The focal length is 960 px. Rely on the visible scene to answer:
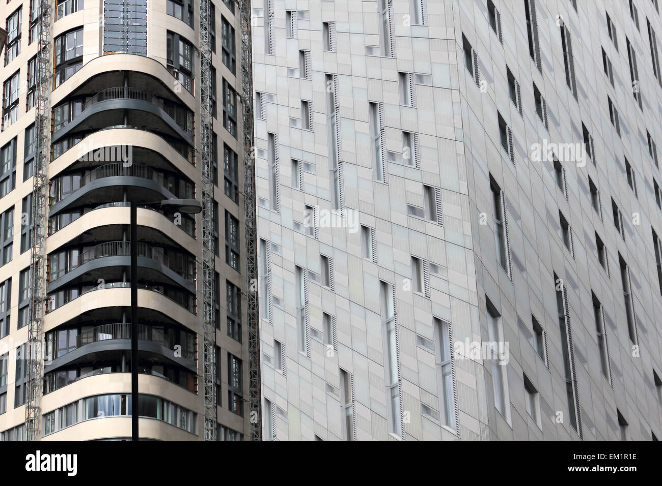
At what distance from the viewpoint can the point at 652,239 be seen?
158 ft

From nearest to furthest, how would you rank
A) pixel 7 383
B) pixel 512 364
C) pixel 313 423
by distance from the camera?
pixel 512 364 → pixel 313 423 → pixel 7 383

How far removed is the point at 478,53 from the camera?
33.2 m

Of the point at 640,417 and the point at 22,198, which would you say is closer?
the point at 640,417

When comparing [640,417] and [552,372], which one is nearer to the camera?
[552,372]

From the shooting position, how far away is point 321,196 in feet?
120

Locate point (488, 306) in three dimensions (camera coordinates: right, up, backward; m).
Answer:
(4.96, -2.02, -30.23)

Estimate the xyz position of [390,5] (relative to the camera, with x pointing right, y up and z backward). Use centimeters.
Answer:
(218, 868, -3494)

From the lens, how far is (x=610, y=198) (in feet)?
142

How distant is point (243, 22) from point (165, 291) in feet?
84.7

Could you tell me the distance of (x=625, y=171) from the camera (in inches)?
1831

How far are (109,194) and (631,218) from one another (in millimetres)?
32168

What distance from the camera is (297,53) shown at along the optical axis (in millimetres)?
39500

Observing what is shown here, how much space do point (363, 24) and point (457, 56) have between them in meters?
5.53

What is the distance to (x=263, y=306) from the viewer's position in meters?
39.1

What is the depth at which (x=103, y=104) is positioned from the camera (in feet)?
200

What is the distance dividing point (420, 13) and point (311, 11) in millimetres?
6752

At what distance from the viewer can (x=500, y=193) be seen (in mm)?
32812

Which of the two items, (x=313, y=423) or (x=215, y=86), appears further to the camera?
(x=215, y=86)

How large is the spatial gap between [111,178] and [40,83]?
35.0 ft

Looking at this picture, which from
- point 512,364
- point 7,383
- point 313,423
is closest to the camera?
point 512,364

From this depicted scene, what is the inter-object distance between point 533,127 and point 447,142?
655cm

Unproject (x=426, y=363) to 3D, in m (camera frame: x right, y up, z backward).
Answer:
(3.05, -3.83, -30.47)
